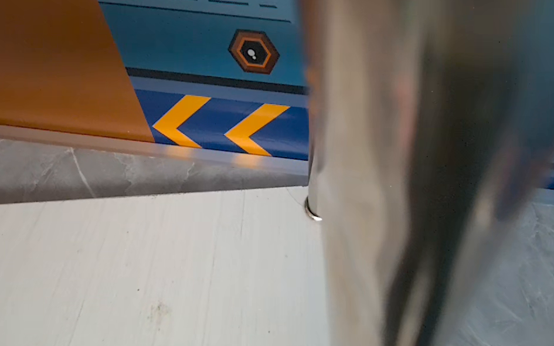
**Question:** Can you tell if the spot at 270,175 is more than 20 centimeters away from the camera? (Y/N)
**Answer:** Y

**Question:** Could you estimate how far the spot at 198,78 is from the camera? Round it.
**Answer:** The spot at 198,78 sits about 41 centimeters away.

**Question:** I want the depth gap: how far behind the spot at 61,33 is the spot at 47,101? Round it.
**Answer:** By about 8 centimeters.

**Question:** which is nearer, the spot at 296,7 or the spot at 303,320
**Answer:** Looks like the spot at 303,320.

